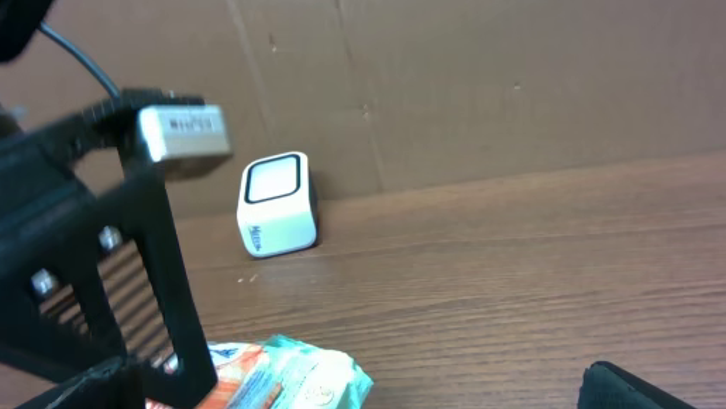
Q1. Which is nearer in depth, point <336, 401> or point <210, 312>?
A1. Point <336, 401>

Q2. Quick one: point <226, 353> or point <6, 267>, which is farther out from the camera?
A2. Point <226, 353>

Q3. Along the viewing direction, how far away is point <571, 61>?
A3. 0.526 meters

